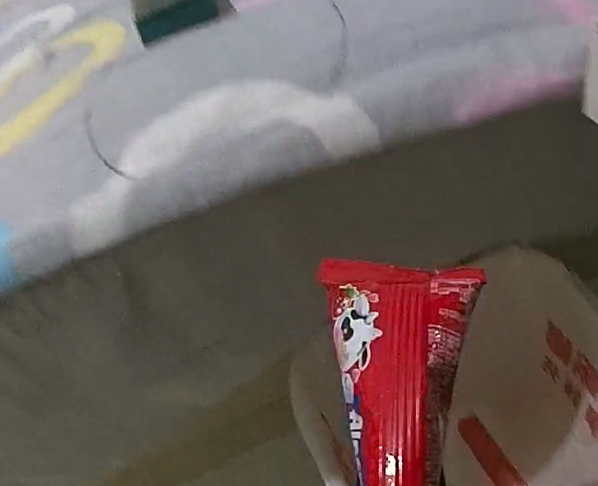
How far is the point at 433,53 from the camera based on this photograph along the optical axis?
17.1 centimetres

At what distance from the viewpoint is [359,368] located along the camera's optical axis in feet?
0.311

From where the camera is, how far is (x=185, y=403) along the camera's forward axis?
0.940 ft

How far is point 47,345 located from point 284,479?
408mm

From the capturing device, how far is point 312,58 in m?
0.174

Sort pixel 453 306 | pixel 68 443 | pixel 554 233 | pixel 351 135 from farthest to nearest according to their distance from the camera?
pixel 554 233, pixel 68 443, pixel 351 135, pixel 453 306

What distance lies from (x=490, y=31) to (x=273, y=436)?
1.574 ft

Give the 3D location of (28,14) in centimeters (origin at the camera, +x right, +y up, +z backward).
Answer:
(-22.2, 18.9, -33.4)

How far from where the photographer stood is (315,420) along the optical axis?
330 millimetres

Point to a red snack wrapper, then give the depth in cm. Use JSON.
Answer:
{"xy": [401, 434], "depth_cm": 8.4}

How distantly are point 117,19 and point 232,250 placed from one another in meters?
0.163

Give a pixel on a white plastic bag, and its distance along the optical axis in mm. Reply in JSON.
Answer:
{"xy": [571, 409], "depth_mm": 380}

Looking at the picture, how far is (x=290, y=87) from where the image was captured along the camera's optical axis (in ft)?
0.552

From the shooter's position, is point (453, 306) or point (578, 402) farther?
point (578, 402)

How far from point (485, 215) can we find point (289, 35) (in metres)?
0.152

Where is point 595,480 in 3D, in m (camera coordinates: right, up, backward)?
(0.243, -0.193, -0.332)

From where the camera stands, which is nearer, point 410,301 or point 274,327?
point 410,301

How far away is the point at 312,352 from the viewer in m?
0.355

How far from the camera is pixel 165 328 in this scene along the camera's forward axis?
0.673 feet
